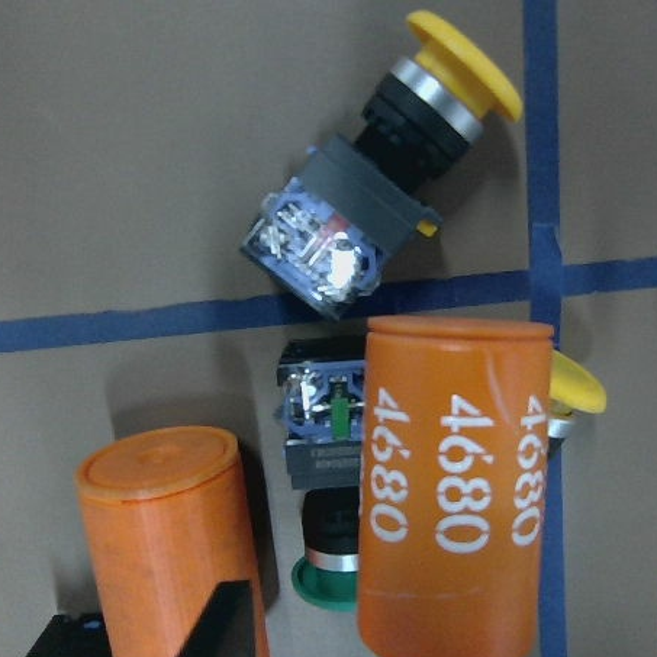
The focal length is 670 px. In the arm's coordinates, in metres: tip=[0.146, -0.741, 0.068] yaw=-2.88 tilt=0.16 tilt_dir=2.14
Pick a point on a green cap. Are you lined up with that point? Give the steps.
Green cap: pixel (321, 585)
Where the gripper would land: (453, 591)
Gap right in the image ≈ -0.035 m
Gap up in the image ≈ -0.024 m
Image right, in the arm's axes = (cos(yaw), sin(yaw)) = (cos(-2.88), sin(-2.88)) = (-0.966, -0.259)
Image up, in the arm's axes = (-sin(yaw), cos(yaw)) = (0.259, -0.966)
Move = gap right × image right + gap up × image up = -0.035 × (-0.966, -0.259) + (-0.024) × (0.259, -0.966) = (0.028, 0.032) m
New position = tip + move = (0.146, -0.741) + (0.028, 0.032) = (0.174, -0.709) m
Distance to move = √(0.028² + 0.032²) = 0.043 m
Lined up (within 0.02 m)? 0.043 ≥ 0.02, so no
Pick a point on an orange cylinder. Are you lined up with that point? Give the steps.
Orange cylinder: pixel (454, 509)
Where the gripper would land: (453, 591)
Gap right in the image ≈ -0.002 m
Gap up in the image ≈ 0.027 m
Image right, in the arm's axes = (cos(yaw), sin(yaw)) = (cos(-2.88), sin(-2.88)) = (-0.966, -0.259)
Image up, in the arm's axes = (-sin(yaw), cos(yaw)) = (0.259, -0.966)
Move = gap right × image right + gap up × image up = -0.002 × (-0.966, -0.259) + 0.027 × (0.259, -0.966) = (0.009, -0.026) m
New position = tip + move = (0.146, -0.741) + (0.009, -0.026) = (0.155, -0.767) m
Distance to move = √(0.009² + (-0.026)²) = 0.028 m
Lined up (within 0.02 m)? 0.028 ≥ 0.02, so no
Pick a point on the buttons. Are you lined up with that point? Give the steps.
Buttons: pixel (348, 226)
Where the gripper would land: (453, 591)
Gap right in the image ≈ -0.024 m
Gap up in the image ≈ 0.083 m
Image right, in the arm's axes = (cos(yaw), sin(yaw)) = (cos(-2.88), sin(-2.88)) = (-0.966, -0.259)
Image up, in the arm's axes = (-sin(yaw), cos(yaw)) = (0.259, -0.966)
Move = gap right × image right + gap up × image up = -0.024 × (-0.966, -0.259) + 0.083 × (0.259, -0.966) = (0.045, -0.074) m
New position = tip + move = (0.146, -0.741) + (0.045, -0.074) = (0.191, -0.815) m
Distance to move = √(0.045² + (-0.074)²) = 0.087 m
Lined up (within 0.02 m)? 0.087 ≥ 0.02, so no
